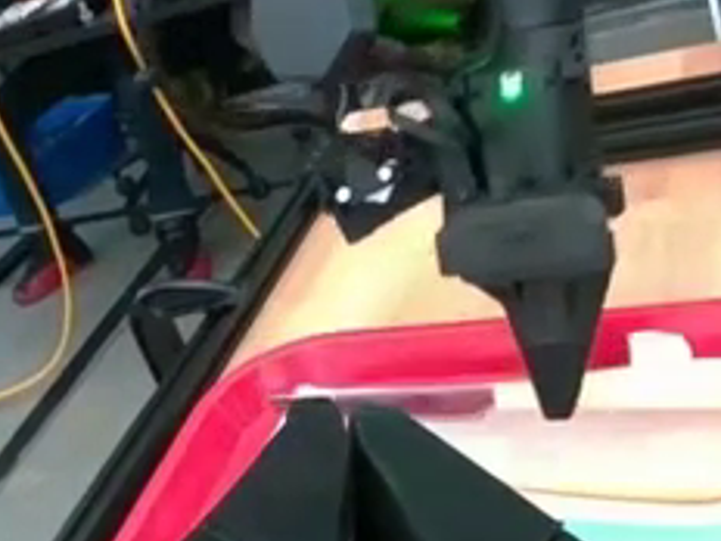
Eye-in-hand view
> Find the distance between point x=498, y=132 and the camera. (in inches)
Around 15.2in.
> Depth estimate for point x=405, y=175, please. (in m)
0.419m from the camera.
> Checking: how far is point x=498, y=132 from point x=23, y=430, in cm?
Roughly 196.4cm in a straight line.
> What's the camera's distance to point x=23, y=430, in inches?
84.1in, roughly.
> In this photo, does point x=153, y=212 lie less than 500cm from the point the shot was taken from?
Yes
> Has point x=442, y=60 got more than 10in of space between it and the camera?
Yes
